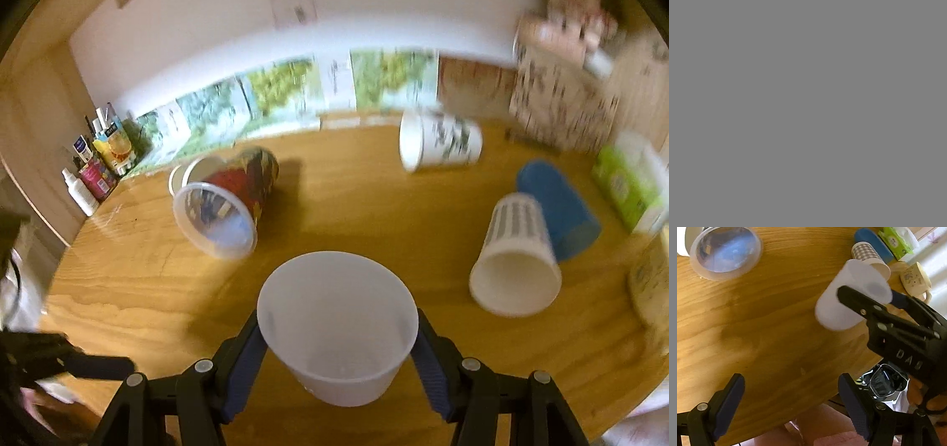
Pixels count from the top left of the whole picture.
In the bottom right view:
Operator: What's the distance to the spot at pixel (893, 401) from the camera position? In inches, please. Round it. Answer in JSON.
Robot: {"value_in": 28}
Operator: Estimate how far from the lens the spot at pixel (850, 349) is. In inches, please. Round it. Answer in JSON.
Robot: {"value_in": 9}
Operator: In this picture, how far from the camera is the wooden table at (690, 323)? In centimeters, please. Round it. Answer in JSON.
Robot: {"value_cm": 14}
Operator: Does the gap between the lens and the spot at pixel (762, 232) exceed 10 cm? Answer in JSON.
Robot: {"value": true}
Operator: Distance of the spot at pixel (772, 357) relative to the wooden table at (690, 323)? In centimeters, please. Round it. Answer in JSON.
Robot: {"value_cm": 12}
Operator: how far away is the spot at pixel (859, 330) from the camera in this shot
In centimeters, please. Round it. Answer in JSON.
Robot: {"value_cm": 26}
